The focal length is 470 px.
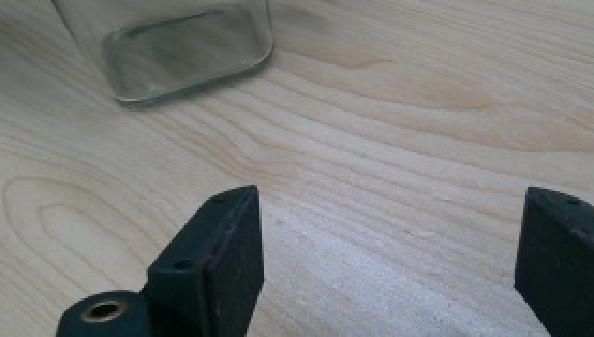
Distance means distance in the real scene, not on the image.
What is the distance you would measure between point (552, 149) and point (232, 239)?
0.123 m

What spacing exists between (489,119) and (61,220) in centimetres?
15.1

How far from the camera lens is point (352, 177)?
156 mm

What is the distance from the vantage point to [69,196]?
16.8 centimetres

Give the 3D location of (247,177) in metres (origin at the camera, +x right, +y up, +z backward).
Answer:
(-0.016, -0.003, -0.162)

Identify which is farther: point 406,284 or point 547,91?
point 547,91

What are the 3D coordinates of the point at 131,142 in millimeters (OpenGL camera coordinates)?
(-60, 9, -182)

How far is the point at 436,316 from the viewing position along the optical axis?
0.387 feet

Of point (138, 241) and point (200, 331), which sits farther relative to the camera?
point (138, 241)

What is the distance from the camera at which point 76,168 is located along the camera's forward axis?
17.7 centimetres

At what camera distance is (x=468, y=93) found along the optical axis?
17.7 cm

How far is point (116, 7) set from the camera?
0.168 meters

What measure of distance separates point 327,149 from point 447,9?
0.345ft

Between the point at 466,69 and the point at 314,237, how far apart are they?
10.0 cm

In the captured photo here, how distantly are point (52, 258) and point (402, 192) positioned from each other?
0.362 ft

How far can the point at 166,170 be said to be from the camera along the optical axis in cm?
17.0

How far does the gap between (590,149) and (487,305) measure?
7.3 cm

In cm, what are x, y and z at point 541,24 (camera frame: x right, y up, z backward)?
(11.0, 6.5, -20.2)

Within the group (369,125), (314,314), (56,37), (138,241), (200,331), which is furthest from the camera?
(56,37)

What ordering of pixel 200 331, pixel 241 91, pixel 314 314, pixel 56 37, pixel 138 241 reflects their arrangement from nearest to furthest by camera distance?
pixel 200 331, pixel 314 314, pixel 138 241, pixel 241 91, pixel 56 37

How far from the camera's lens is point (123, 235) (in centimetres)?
15.3

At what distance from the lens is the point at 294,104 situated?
7.30 inches

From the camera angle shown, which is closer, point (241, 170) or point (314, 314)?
point (314, 314)
